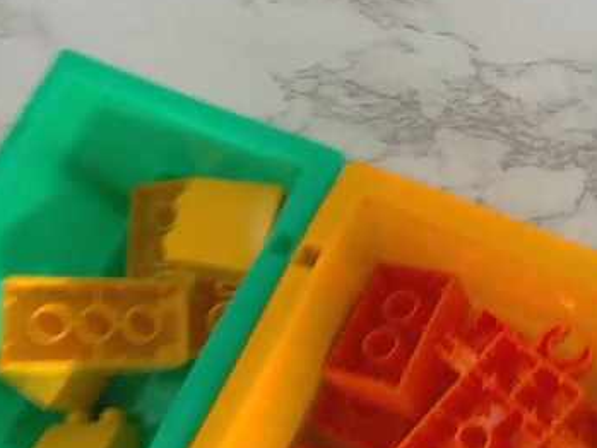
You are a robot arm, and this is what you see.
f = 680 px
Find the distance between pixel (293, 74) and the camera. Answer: ~12.6 inches.
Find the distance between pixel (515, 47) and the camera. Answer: ~11.6 inches.
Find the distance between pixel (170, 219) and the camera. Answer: ~10.9 inches.
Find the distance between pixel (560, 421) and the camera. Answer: ~7.4 inches.
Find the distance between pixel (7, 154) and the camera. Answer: ~9.6 inches.
